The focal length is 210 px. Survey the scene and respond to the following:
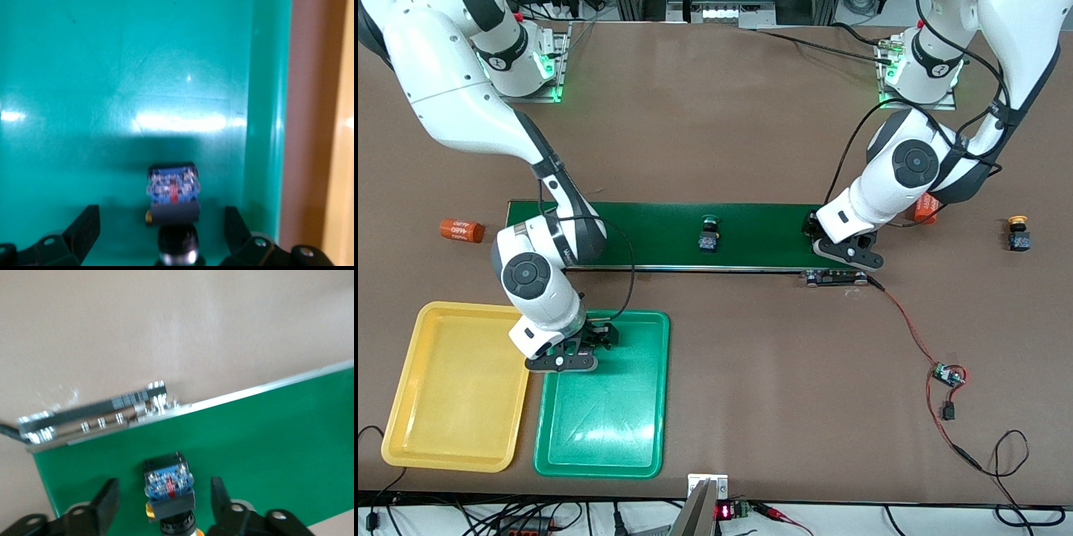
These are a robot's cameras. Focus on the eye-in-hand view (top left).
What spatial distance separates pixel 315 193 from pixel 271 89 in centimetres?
9.6

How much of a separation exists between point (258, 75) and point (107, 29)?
12.8cm

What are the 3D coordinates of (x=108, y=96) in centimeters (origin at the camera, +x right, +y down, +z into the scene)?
(-5.7, -3.0, 17.4)

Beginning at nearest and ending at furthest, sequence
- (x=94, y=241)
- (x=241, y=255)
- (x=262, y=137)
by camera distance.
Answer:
(x=241, y=255) < (x=94, y=241) < (x=262, y=137)

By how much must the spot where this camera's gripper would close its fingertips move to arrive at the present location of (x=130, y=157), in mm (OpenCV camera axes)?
(-28, -40, 11)

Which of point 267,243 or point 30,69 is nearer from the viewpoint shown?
point 267,243

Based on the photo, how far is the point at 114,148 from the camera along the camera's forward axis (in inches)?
6.86

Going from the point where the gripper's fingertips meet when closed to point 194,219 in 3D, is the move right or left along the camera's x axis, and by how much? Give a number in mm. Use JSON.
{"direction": "right", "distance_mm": 22}

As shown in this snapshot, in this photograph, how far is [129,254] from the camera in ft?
0.572

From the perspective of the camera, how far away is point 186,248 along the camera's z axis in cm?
14.3

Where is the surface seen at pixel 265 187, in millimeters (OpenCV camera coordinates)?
(64, 40, 158)

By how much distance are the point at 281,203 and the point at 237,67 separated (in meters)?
0.118

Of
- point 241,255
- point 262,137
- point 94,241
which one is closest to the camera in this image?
point 241,255

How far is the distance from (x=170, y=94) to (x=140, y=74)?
0.030 meters

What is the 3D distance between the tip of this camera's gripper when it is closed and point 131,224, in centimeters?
3.2

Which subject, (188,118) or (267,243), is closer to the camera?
(267,243)

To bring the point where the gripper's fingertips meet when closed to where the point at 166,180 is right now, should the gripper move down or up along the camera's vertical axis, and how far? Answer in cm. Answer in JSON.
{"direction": "up", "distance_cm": 2.7}

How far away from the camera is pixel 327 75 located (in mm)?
174

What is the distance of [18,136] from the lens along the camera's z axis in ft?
0.568

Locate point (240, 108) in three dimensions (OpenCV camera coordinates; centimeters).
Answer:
(5.1, -2.1, 17.5)

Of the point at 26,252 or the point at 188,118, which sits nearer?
the point at 26,252

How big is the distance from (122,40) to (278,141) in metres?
0.145

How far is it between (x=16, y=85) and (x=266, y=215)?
0.221 metres

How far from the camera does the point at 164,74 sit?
175 mm

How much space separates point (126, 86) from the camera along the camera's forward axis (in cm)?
17.4

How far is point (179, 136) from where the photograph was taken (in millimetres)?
175

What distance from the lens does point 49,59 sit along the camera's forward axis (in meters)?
0.173
